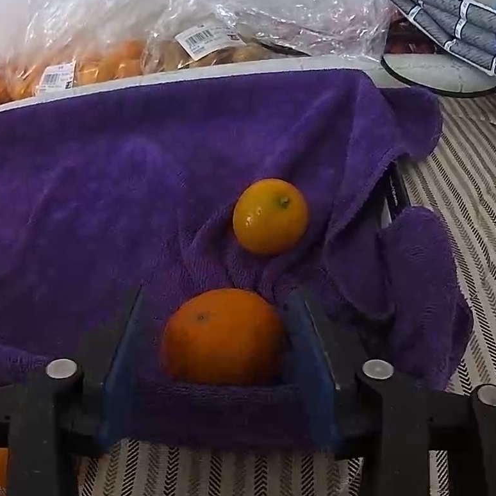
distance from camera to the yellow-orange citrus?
16.4 cm.
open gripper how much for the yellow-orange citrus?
3.3 cm.
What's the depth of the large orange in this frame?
11.8 cm.
